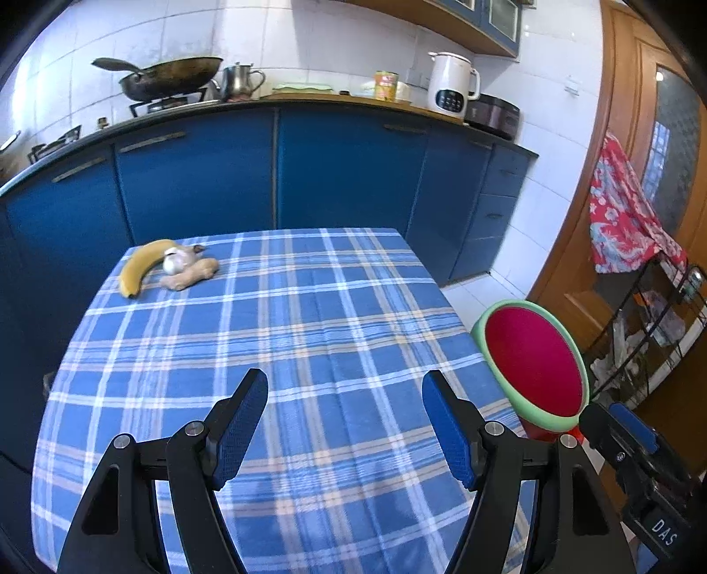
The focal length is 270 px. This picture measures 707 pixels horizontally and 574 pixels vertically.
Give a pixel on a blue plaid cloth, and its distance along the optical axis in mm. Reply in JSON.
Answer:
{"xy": [287, 353], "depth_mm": 280}

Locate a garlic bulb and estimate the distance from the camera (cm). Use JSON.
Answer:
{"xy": [176, 262], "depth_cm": 34.2}

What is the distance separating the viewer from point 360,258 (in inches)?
16.99

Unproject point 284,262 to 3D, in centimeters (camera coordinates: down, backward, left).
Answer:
(-5.8, -40.2, 9.5)

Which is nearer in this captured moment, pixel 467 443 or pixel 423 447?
pixel 467 443

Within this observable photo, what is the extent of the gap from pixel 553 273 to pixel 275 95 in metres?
1.417

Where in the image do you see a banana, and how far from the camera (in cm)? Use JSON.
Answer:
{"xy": [142, 265], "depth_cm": 34.1}

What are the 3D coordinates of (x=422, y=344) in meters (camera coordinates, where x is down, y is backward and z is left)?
(0.050, -0.309, -0.088)

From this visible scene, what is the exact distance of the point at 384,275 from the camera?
0.401 metres

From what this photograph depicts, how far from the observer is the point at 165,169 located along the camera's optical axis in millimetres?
448

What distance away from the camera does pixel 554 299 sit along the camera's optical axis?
1136mm

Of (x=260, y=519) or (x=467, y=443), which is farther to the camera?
(x=260, y=519)

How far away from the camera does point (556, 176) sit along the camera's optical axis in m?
0.933

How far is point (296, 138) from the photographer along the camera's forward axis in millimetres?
556

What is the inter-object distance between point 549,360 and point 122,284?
2.437 ft

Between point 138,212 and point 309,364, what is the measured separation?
55.4 cm

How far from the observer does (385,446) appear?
21.3 cm

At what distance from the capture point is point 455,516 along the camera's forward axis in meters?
0.161

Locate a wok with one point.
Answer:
[172,80]

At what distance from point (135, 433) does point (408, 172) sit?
890mm

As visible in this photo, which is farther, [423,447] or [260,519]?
[423,447]
